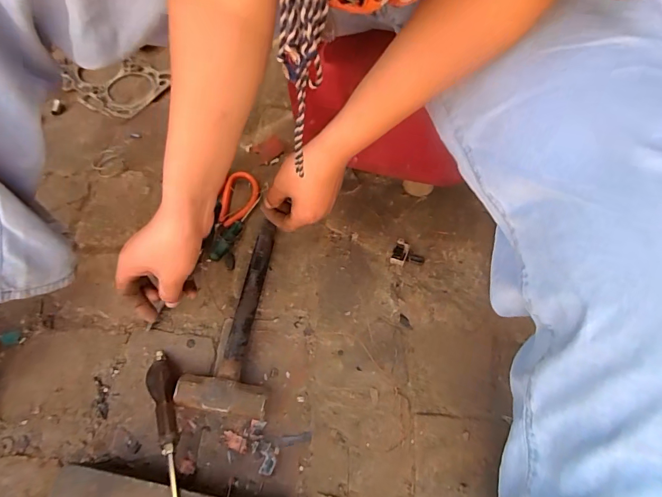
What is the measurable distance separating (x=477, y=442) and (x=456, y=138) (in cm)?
33.7

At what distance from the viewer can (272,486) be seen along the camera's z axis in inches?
16.70

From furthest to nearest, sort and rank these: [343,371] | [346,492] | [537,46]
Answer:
[343,371] > [346,492] > [537,46]

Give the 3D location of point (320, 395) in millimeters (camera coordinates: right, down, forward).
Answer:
(-13, 175, 475)

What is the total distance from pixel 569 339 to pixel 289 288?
0.349 meters

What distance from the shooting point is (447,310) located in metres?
0.533

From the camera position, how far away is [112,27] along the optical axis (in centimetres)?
33.3

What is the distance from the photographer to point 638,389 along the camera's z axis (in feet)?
0.722

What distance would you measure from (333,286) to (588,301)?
34.5 centimetres

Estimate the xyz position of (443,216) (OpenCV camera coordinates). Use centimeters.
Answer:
(17.2, -4.9, 60.7)

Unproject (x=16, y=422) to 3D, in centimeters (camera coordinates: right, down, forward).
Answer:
(-35.5, 19.6, 44.8)

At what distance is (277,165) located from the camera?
0.642 meters

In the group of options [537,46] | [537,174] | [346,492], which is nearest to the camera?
[537,174]

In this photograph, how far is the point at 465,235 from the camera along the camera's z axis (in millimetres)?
591

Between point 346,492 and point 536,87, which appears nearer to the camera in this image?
point 536,87

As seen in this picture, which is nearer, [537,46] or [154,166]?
[537,46]

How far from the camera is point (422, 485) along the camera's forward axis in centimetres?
43.2

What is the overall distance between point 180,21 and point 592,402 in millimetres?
392

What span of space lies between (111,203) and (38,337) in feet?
0.674

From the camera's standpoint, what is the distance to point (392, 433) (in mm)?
454

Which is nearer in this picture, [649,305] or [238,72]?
[649,305]

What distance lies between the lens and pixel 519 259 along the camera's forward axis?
11.58 inches

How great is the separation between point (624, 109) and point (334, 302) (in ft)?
1.216
